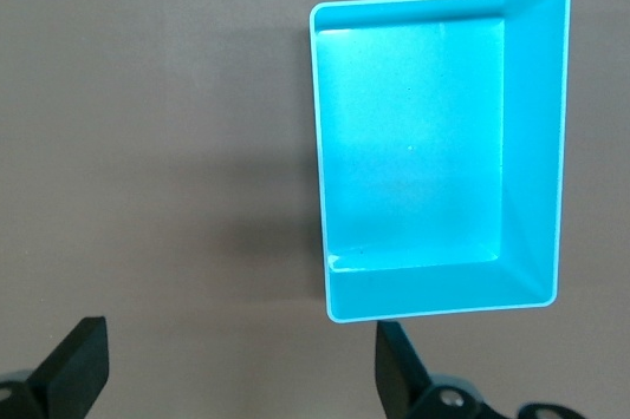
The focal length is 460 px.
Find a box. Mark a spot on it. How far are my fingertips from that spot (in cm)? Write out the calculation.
Where the fingertips would meet: pixel (245, 332), depth ~ 16.4 cm
Box: pixel (537, 152), depth ~ 48.0 cm
Ahead = object depth - fingertip depth = 48.0 - 16.4 = 31.6 cm
Right of the fingertips ~ 28.7 cm
Down from the fingertips ~ -7.4 cm
Distance = sqrt(ahead**2 + right**2 + down**2) = sqrt(31.6**2 + 28.7**2 + (-7.4)**2) = 43.3 cm
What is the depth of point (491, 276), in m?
0.53
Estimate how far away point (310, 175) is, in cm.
55.0
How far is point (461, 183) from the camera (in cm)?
55.1
